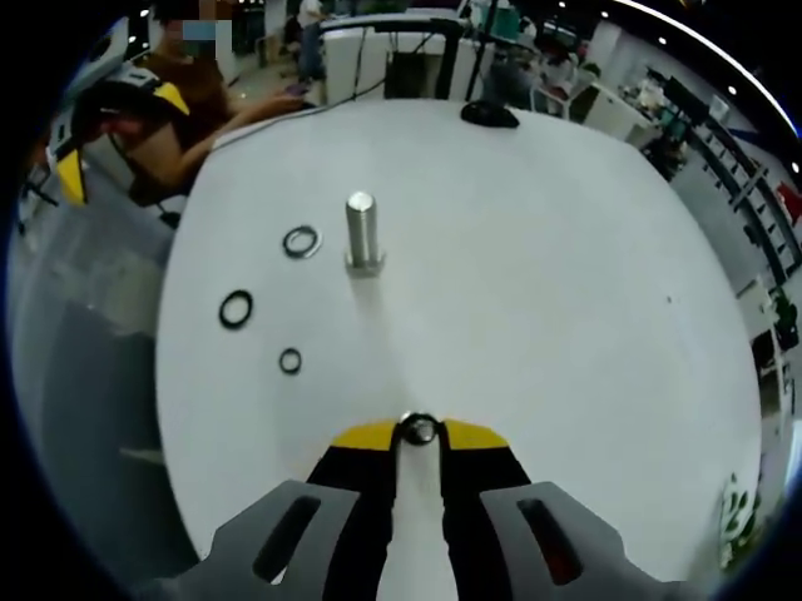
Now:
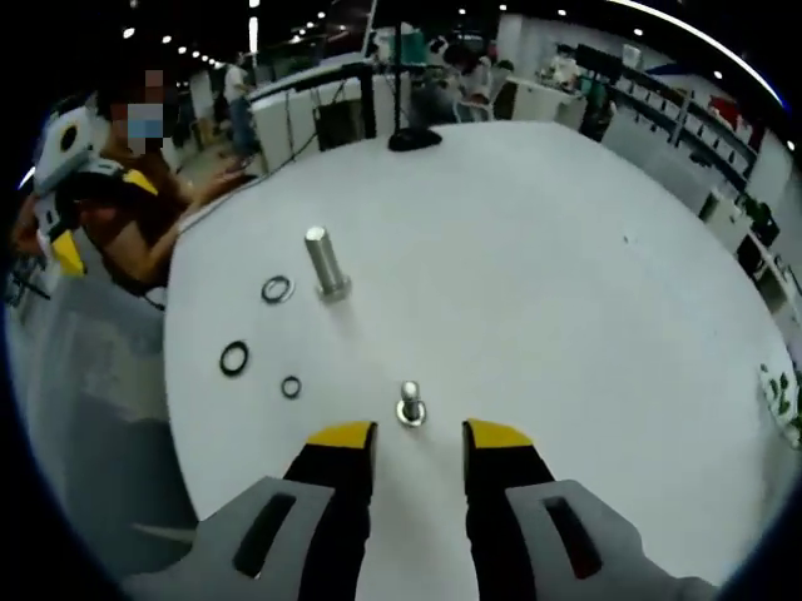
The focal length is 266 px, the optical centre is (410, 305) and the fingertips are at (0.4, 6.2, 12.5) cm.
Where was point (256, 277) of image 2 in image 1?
[281, 222]
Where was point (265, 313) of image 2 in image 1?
[281, 266]
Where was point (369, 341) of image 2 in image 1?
[387, 329]
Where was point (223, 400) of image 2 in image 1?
[216, 354]
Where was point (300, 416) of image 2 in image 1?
[295, 396]
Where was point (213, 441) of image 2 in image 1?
[196, 395]
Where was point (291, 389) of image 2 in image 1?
[290, 363]
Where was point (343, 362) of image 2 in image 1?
[355, 349]
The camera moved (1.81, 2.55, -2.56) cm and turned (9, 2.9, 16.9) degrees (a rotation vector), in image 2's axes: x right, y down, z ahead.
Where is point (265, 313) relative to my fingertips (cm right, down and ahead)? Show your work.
In image 1: (281, 266)
Lens distortion: large, but it mostly cancels out here
With the camera's turn undone = (281, 266) rotated by (-9, -2.9, -16.9) degrees = (264, 349)
Disparity in y = 349 - 313 = 36 px
Pixels from centre = 349 - 305 = 44 px
Depth = (focal length * move down - pixels from centre * move ahead) / disparity = (266 * 2.55 - 44 * (-2.56)) / 36 = (678.3 - (-112.64)) / 36 = 790.94 / 36 = 22.0 cm
Right of the camera: about -13.4 cm
Down from the camera: about 0.7 cm
From the fingertips = (right, down, depth) - fingertips = (-13.4, 0.7, 22.0) - (0.4, 6.2, 12.5) = (-13.8, -5.5, 9.5) cm
Is that point where the fingertips would close? no
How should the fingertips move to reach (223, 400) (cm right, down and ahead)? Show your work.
In image 1: (216, 354)
Lens distortion: large, but it mostly cancels out here
With the camera's turn undone = (216, 354) rotated by (-9, -2.9, -16.9) degrees = (214, 465)
Disparity in y = 465 - 400 = 65 px
Pixels from centre = 465 - 305 = 160 px
Depth = (focal length * move down - pixels from centre * move ahead) / disparity = (266 * 2.55 - 160 * (-2.56)) / 65 = (678.3 - (-409.6)) / 65 = 1087.9 / 65 = 16.7 cm
Right of the camera: about -15.1 cm
Down from the camera: about 7.7 cm
From the fingertips = (right, down, depth) - fingertips = (-15.1, 7.7, 16.7) - (0.4, 6.2, 12.5) = (-15.5, 1.5, 4.2) cm
Is that point where the fingertips would close? no
